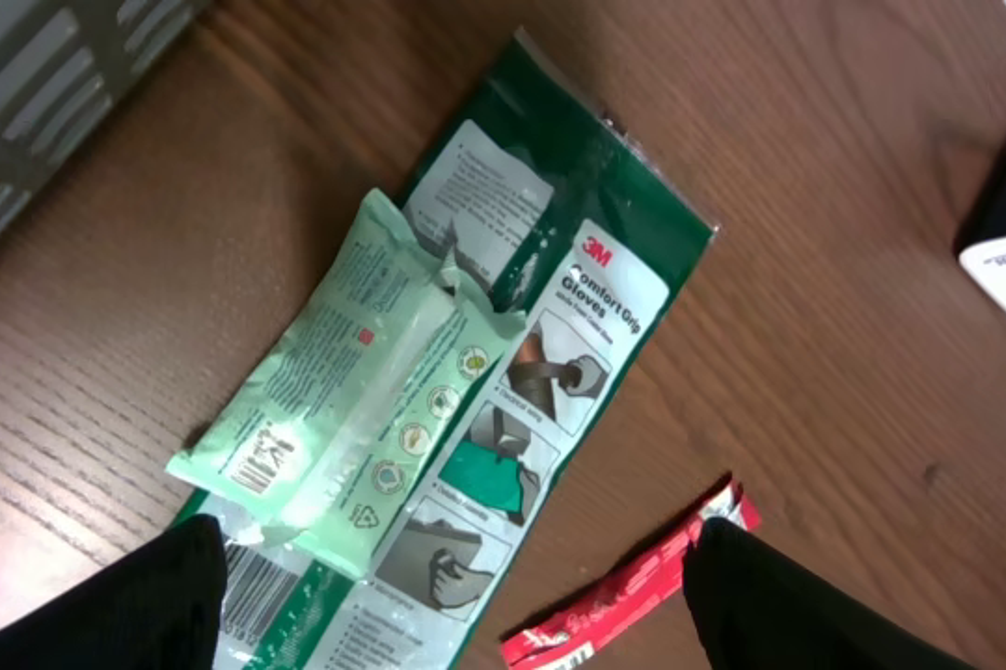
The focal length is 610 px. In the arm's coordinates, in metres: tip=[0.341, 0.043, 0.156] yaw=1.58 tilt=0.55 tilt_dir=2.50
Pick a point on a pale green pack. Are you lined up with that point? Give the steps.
Pale green pack: pixel (310, 453)
Spot straight below the gripper: (324, 417)
Gap right in the image ≈ -0.004 m
Gap up in the image ≈ -0.013 m
Image right, in the arm's axes = (cos(yaw), sin(yaw)) = (cos(1.58), sin(1.58)) = (-0.009, 1.000)
Image up, in the arm's axes = (-sin(yaw), cos(yaw)) = (-1.000, -0.009)
Move = gap right × image right + gap up × image up = -0.004 × (-0.009, 1.000) + (-0.013) × (-1.000, -0.009) = (0.013, -0.004) m
Goal = tip + move = (0.341, 0.043) + (0.013, -0.004) = (0.354, 0.039) m
Distance to move = √(0.013² + (-0.004)²) = 0.014 m
Lined up (within 0.02 m)? 0.014 < 0.02, so yes
